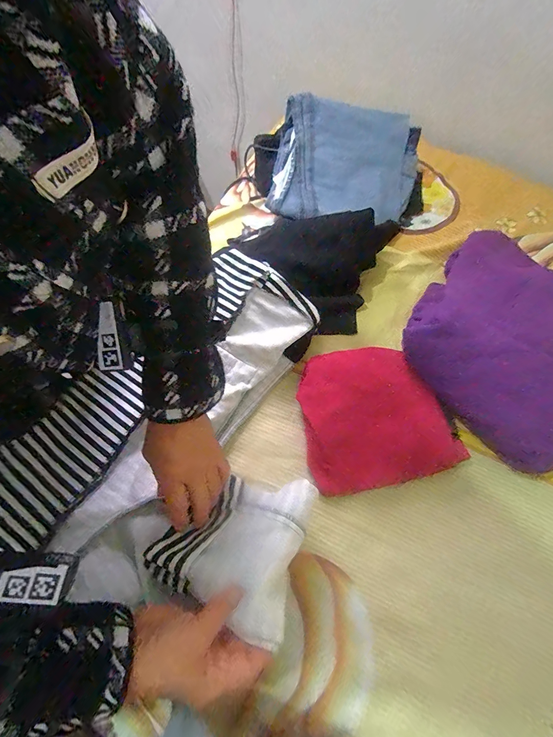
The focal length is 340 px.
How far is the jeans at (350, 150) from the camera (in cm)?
58.2
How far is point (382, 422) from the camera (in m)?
0.44
